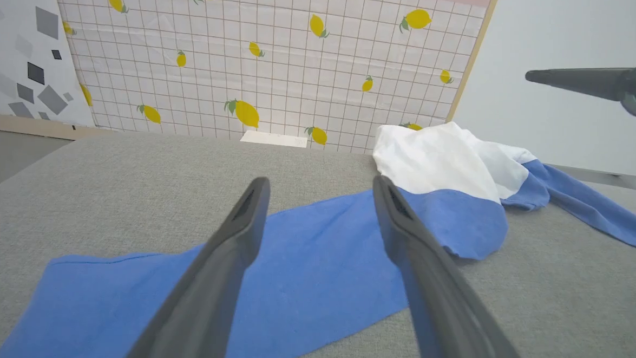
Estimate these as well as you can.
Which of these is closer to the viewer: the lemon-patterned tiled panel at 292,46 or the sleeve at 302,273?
The sleeve
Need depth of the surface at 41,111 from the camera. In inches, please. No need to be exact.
35 in
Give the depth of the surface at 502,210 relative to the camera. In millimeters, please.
285 mm
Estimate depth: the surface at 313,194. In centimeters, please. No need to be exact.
31 cm
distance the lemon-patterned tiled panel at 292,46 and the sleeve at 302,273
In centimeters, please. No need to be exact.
73 cm
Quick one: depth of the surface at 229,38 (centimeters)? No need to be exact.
76 cm
